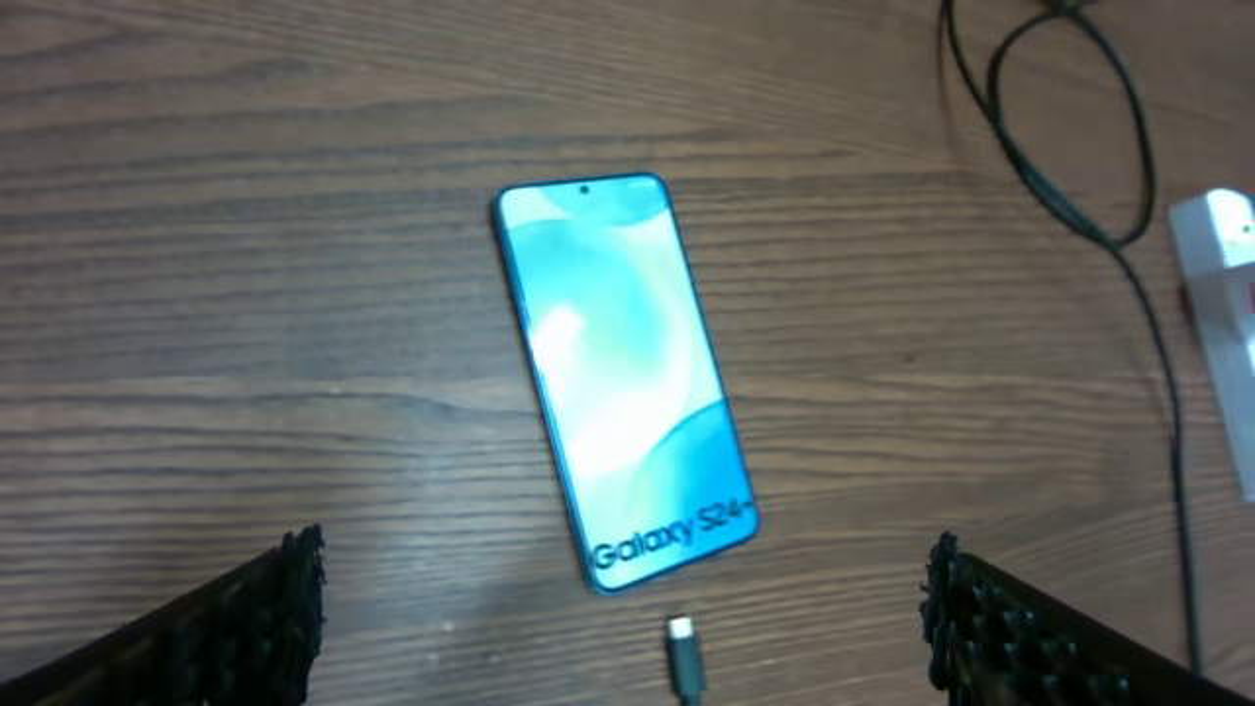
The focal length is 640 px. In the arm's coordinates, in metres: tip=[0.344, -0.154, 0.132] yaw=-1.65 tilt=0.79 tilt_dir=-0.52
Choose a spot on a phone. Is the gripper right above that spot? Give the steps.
Phone: pixel (624, 369)
Spot straight below the gripper: (463, 539)
Error right in the picture ≈ 0.056 m
Error up in the picture ≈ 0.065 m
Picture right, in the arm's axes = (cos(yaw), sin(yaw)) = (cos(-1.65), sin(-1.65)) = (-0.079, -0.997)
Picture up, in the arm's axes = (-sin(yaw), cos(yaw)) = (0.997, -0.079)
Move = error right · picture right + error up · picture up = 0.056 · (-0.079, -0.997) + 0.065 · (0.997, -0.079) = (0.060, -0.061) m
Target = tip + move = (0.344, -0.154) + (0.060, -0.061) = (0.404, -0.215) m
Distance to move = √(0.060² + (-0.061)²) = 0.086 m
Lined up (within 0.02 m)? 0.086 ≥ 0.02, so no
